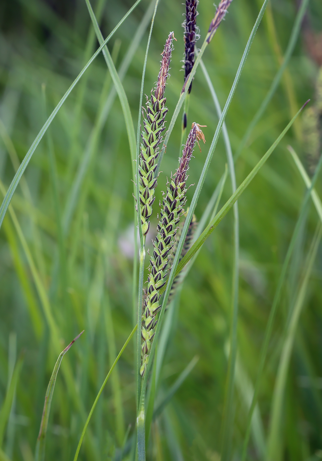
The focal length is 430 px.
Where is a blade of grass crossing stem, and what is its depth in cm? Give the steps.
Position in the image: (189, 216)
Opposite edges: (141, 458), (267, 0)
Apparent size = sqrt((267 - 141)^2 + (458 - 0)^2) = 475 px
True size: about 7.7 cm
Depth = focal length * true size / apparent size = 430 * 7.7 / 475 = 7.0 cm
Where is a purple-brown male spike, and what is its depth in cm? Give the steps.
Position in the image: (164, 67)
Opposite edges: (158, 100), (172, 32)
Apparent size = sqrt((172 - 158)^2 + (100 - 32)^2) = 69 px
True size: about 1.1 cm
Depth = focal length * true size / apparent size = 430 * 1.1 / 69 = 6.9 cm
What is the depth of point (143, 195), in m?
0.068
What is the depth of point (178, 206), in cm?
6.6
